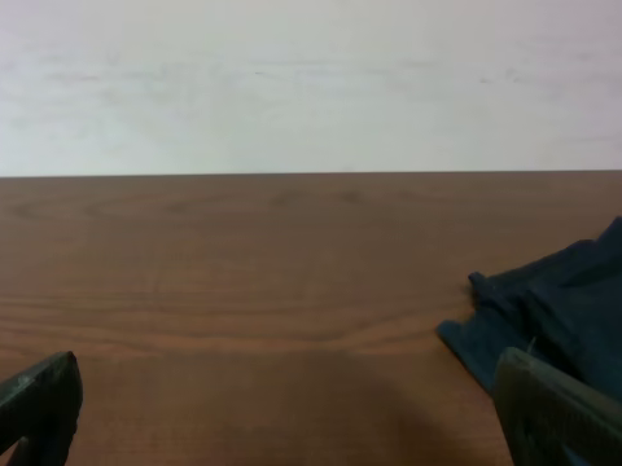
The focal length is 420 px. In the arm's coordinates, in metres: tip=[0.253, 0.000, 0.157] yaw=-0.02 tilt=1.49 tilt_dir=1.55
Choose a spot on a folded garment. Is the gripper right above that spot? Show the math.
Folded garment: pixel (599, 311)
Spot straight below the gripper: below the image
Gap right in the image ≈ 0.241 m
Gap up in the image ≈ 0.192 m
Image right, in the arm's axes = (cos(yaw), sin(yaw)) = (cos(-0.02), sin(-0.02)) = (1.000, -0.020)
Image up, in the arm's axes = (-sin(yaw), cos(yaw)) = (0.020, 1.000)
Move = gap right × image right + gap up × image up = 0.241 × (1.000, -0.020) + 0.192 × (0.020, 1.000) = (0.245, 0.187) m
New position = tip + move = (0.253, 0.000) + (0.245, 0.187) = (0.498, 0.187) m
Length of the move = √(0.245² + 0.187²) = 0.308 m
Lined up (within 0.02 m)? 0.308 ≥ 0.02, so no
